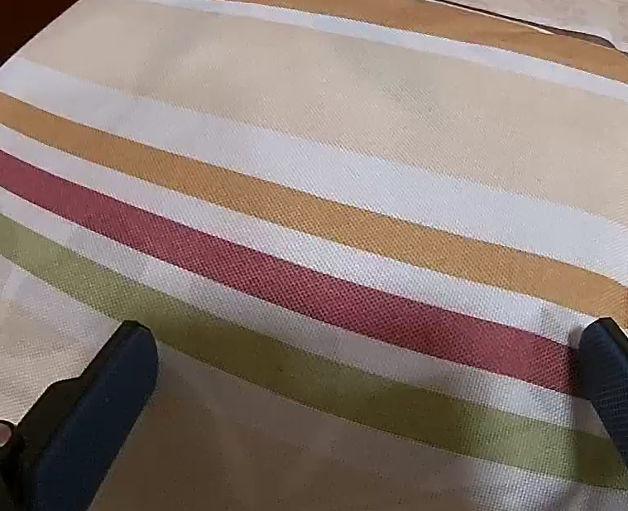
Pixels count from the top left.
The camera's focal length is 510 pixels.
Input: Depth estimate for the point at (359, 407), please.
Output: 4.4 in
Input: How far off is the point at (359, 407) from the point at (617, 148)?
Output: 4.3 in
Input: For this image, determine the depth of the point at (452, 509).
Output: 3.9 in
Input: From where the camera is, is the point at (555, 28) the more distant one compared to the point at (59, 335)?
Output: yep
